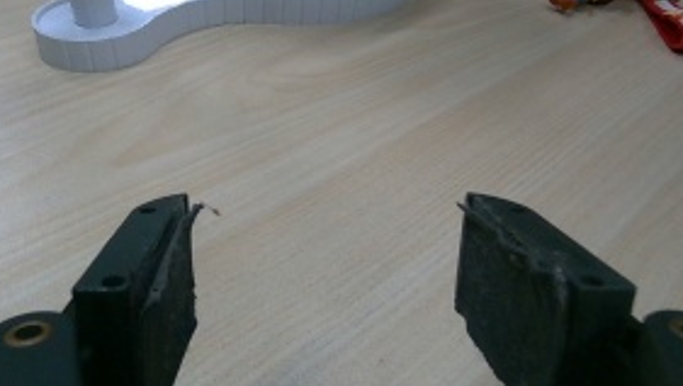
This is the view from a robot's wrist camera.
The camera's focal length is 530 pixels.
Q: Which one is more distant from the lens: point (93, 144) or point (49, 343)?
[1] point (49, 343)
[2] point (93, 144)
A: [2]
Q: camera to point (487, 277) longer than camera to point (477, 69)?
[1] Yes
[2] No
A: [2]
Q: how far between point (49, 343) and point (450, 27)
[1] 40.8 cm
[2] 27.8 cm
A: [2]
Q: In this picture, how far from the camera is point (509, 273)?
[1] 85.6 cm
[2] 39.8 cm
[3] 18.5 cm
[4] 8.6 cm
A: [4]
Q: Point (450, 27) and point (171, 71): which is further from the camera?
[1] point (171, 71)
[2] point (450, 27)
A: [2]
